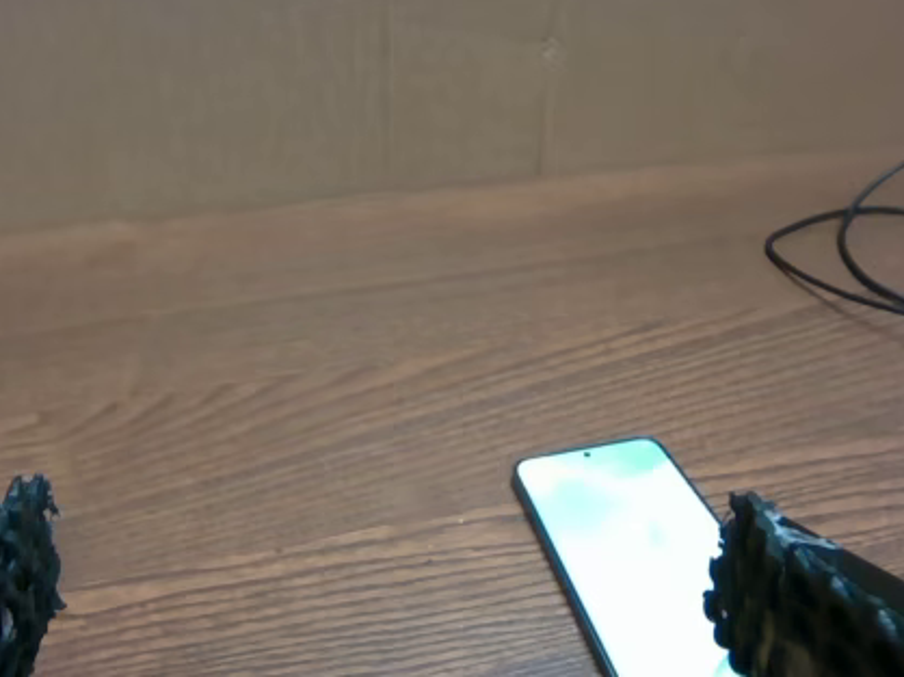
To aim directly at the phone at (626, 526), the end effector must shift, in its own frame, down.
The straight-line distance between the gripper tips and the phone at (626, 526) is 234mm.
